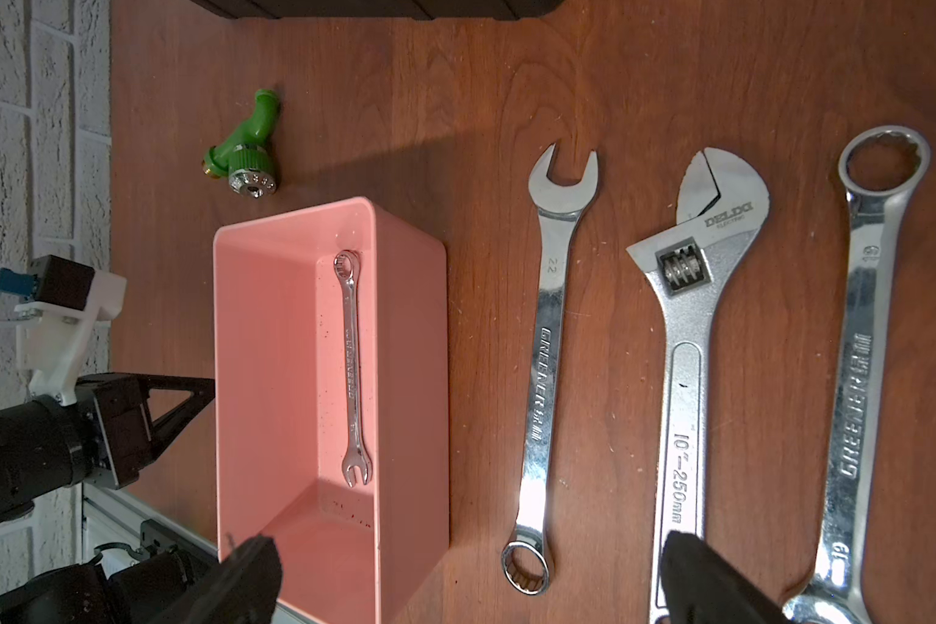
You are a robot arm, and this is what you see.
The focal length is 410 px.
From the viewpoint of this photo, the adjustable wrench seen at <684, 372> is 20.9 centimeters away.
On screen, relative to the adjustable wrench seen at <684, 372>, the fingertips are lower.
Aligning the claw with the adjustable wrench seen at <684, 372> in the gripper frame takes 10.3 centimeters to the right and 2.3 centimeters down.
